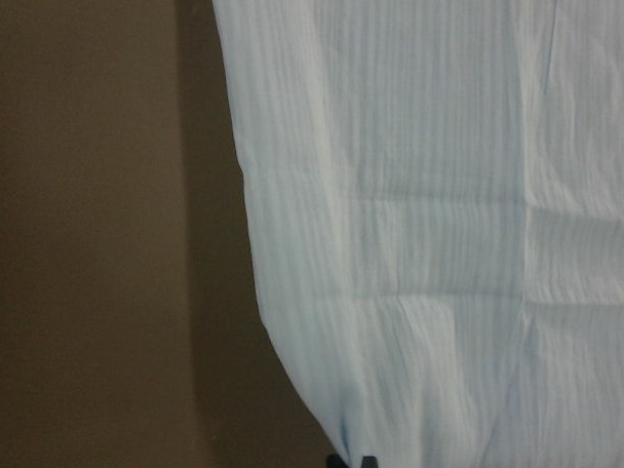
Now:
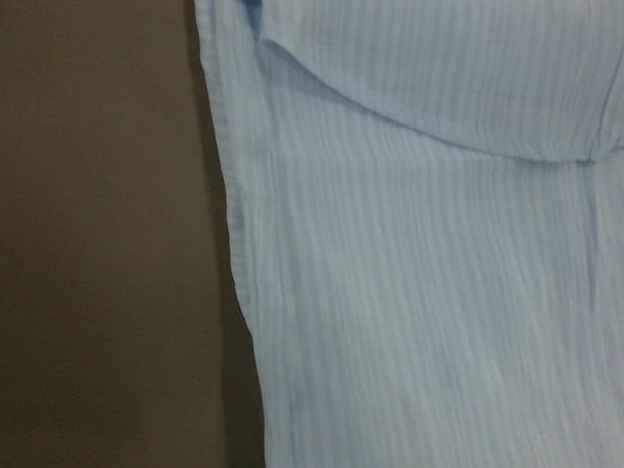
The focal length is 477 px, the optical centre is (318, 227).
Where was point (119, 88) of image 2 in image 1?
out of view
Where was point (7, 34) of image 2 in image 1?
out of view
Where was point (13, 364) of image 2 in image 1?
out of view
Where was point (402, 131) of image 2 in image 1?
out of view
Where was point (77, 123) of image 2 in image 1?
out of view
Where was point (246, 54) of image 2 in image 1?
out of view
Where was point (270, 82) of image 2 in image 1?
out of view
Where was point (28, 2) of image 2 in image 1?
out of view
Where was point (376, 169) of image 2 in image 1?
out of view
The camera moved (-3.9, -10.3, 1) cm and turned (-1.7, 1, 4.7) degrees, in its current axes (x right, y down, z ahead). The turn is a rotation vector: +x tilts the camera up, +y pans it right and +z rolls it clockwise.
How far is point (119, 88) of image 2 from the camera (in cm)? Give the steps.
Same point in image 1: out of view, so can't triangulate
Estimated depth ≈ 18.5 cm
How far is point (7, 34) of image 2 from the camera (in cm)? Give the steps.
Same point in image 1: out of view, so can't triangulate
Estimated depth ≈ 18.0 cm
